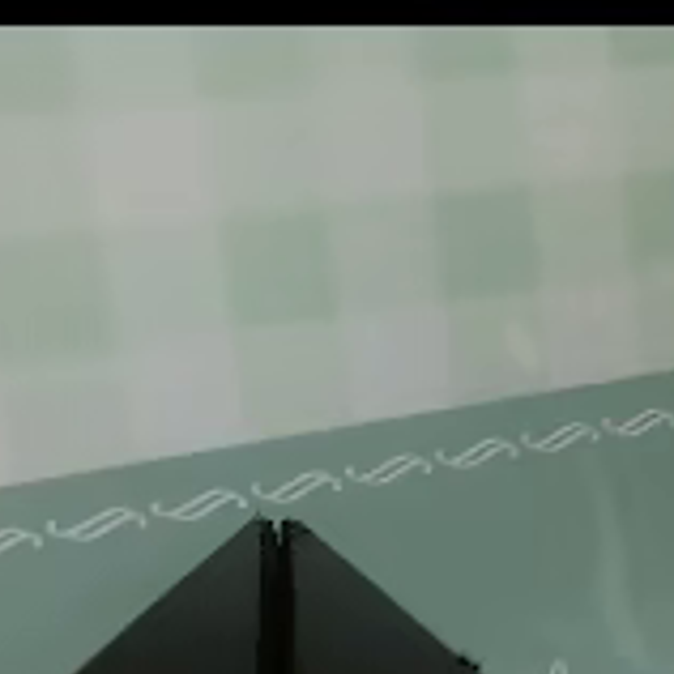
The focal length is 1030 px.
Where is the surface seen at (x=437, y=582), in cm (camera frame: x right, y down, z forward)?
(3.7, 9.0, 37.4)

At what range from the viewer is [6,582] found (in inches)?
12.76

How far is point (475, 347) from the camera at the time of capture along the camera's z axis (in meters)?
0.376

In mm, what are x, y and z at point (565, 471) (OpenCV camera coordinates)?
(87, 51, 390)

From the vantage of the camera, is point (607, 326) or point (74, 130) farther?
point (607, 326)

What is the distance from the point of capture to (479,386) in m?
0.378

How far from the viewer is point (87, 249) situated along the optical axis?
1.085 ft

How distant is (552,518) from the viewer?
1.276 feet

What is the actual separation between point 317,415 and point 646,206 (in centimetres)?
15.2

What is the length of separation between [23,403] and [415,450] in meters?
0.138

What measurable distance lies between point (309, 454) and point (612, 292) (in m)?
0.133

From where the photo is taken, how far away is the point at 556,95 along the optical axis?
0.386 m

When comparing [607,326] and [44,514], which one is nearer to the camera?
[44,514]

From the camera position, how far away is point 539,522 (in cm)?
38.7

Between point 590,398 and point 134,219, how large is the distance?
18.3 centimetres

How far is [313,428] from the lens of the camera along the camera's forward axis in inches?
14.06

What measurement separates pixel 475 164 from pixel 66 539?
194 millimetres

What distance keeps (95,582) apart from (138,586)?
1.4 centimetres

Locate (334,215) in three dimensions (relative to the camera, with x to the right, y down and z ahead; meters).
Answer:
(-0.001, -0.042, 0.358)

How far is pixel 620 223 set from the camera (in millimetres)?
395
